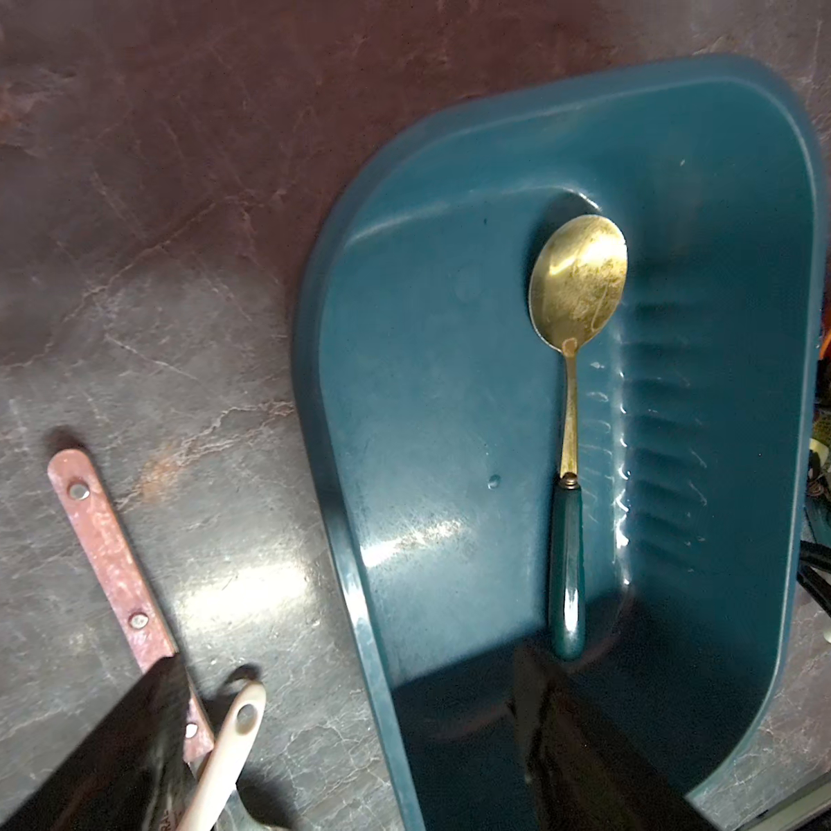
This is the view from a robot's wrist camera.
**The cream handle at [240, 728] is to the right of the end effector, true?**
no

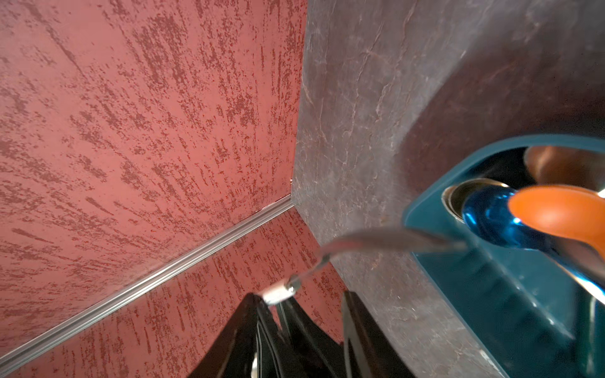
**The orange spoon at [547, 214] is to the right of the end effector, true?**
yes

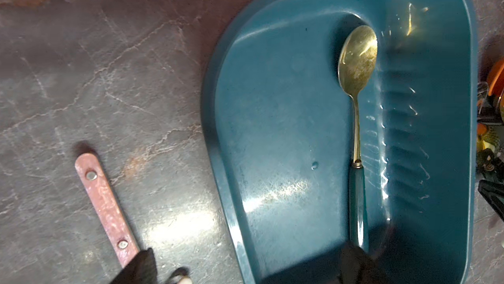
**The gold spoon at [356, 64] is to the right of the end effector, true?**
yes

